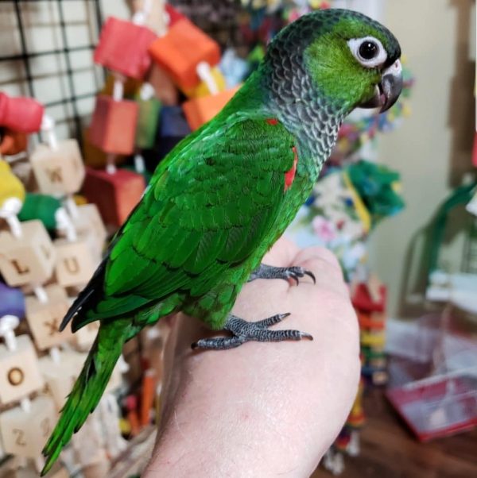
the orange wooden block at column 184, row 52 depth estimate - 40.3 cm
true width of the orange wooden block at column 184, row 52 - 3.6 cm
